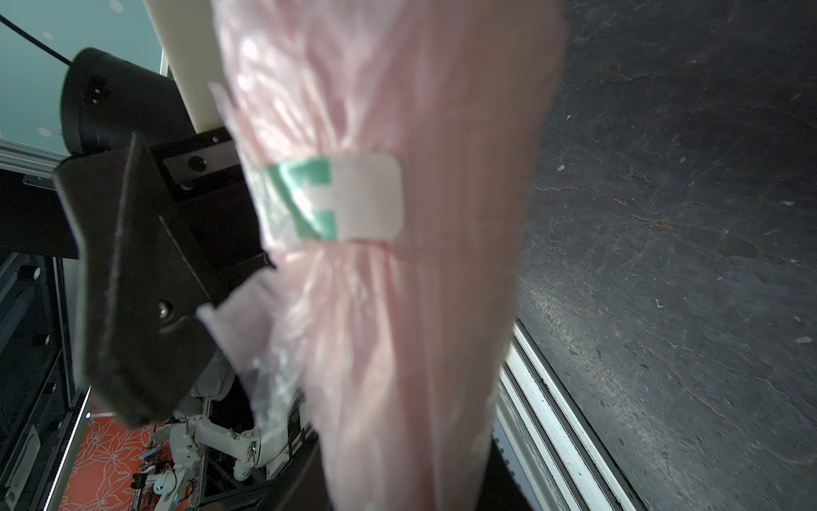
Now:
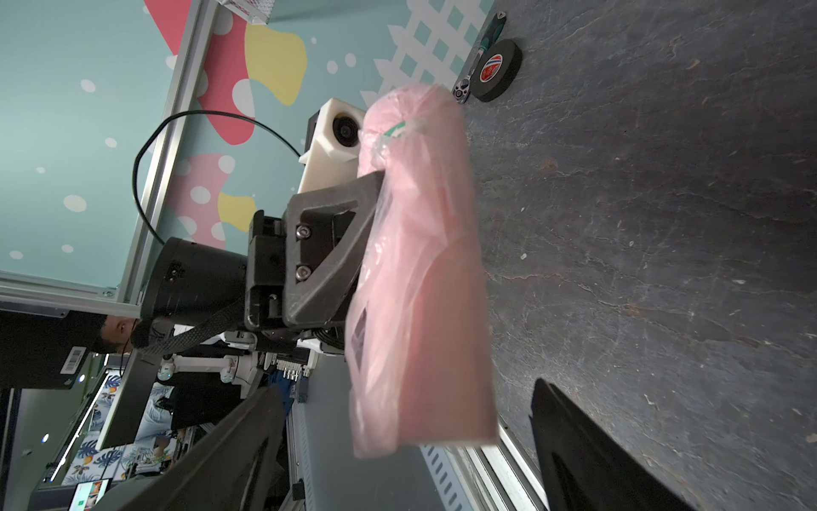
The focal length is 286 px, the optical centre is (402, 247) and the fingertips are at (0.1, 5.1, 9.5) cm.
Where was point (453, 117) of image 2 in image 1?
out of view
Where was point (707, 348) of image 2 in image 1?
[730, 263]
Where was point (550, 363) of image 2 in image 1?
[570, 269]
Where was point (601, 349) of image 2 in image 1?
[623, 259]
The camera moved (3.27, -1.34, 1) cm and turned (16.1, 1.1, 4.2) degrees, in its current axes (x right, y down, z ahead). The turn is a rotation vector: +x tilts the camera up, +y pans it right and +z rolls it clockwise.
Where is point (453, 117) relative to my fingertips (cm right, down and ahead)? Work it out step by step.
Same point in image 1: out of view, so can't triangulate
Depth ≈ 10.9 cm
Right of the camera ≈ 2.0 cm
Down from the camera ≈ -4.6 cm
Offset = (right, down, depth) - fingertips = (2.0, -4.6, 10.9) - (0.1, 5.1, 9.5) = (1.9, -9.7, 1.4) cm
If I closed now, would that point be between the fingertips? no
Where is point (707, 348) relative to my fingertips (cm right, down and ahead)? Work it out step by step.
Same point in image 1: (730, 263)
Lens distortion: small
With the camera's turn undone = (730, 263) rotated by (-16.1, -1.1, -4.2) degrees = (735, 321)
Disparity in x = 735 - 707 = 28 px
Pixels from centre = 735 - 402 = 333 px
Depth = (focal length * move right - pixels from centre * move ahead) / disparity = (286 * 3.27 - 333 * 1) / 28 = (935.22 - 333) / 28 = 602.22 / 28 = 21.5 cm
Right of the camera ≈ 23.0 cm
Down from the camera ≈ 7.2 cm
Offset = (right, down, depth) - fingertips = (23.0, 7.2, 21.5) - (0.1, 5.1, 9.5) = (22.9, 2.1, 12.0) cm
If I closed now, would that point be between the fingertips? no
